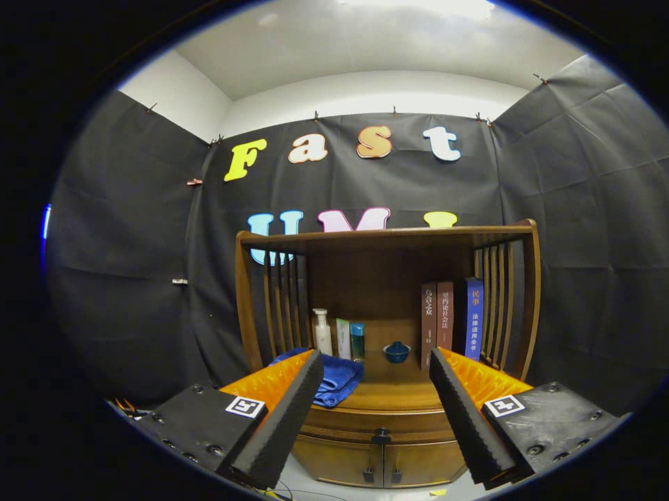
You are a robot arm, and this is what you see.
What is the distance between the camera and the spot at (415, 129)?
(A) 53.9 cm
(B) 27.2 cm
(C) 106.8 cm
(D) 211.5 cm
(C)
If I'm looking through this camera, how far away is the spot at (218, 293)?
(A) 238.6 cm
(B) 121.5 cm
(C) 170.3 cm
(B)
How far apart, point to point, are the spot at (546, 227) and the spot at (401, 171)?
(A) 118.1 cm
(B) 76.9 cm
(B)
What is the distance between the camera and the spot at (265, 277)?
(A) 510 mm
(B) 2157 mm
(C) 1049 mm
(A)
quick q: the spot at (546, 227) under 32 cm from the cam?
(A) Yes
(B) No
(B)
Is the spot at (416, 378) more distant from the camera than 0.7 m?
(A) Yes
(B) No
(B)
